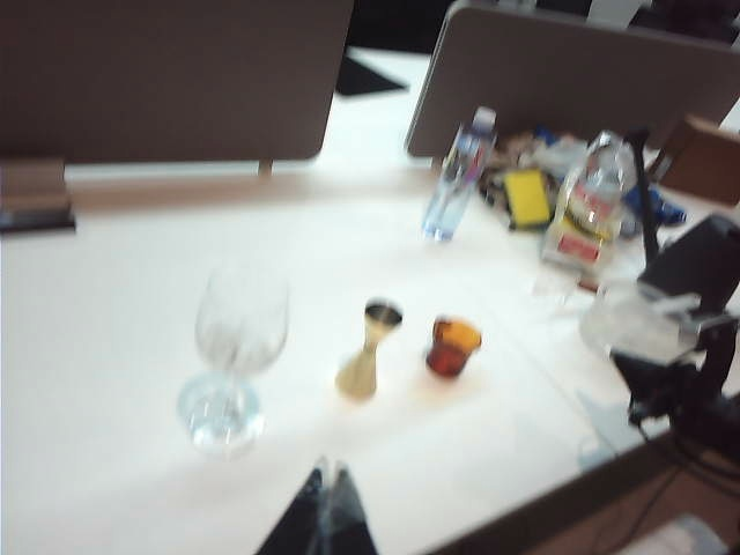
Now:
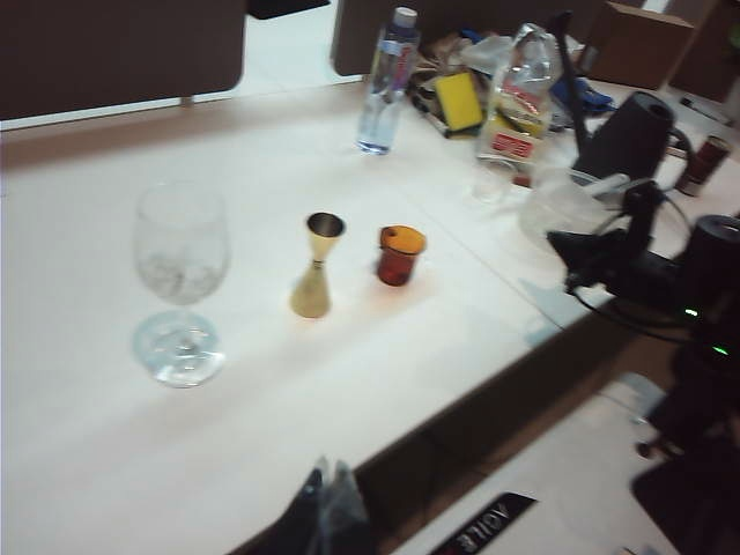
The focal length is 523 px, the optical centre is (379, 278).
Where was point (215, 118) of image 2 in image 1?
[290, 187]
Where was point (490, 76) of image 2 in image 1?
[562, 179]
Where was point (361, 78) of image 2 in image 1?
[433, 162]
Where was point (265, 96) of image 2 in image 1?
[340, 171]
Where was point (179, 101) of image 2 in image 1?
[258, 166]
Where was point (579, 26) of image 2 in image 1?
[656, 137]
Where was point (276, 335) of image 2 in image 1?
[318, 415]
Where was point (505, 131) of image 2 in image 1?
[572, 233]
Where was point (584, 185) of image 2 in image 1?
[651, 301]
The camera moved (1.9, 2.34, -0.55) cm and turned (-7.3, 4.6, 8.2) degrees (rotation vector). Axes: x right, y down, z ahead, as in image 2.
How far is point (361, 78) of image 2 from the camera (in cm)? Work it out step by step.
Same point in image 1: (433, 162)
Lens distortion: small
Without the rotation = (433, 162) rotated by (7.3, -4.6, -8.2) degrees = (370, 87)
Shift in x = 370 - 361 = 9 px, too small to triangulate
Depth ≈ 115.2 cm
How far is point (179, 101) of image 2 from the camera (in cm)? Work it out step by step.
Same point in image 1: (258, 166)
Lens distortion: small
Without the rotation = (258, 166) rotated by (7.3, -4.6, -8.2) degrees = (187, 113)
Shift in y = 113 - 101 = 12 px
Pixels from centre = 113 - 278 = -165 px
Depth = (focal length · move down - pixels from centre · move ahead) / shift = (523 · 2.34 - (-165) · (-0.55)) / 12 = (1223.82 - 90.75) / 12 = 1133.07 / 12 = 94.4 cm
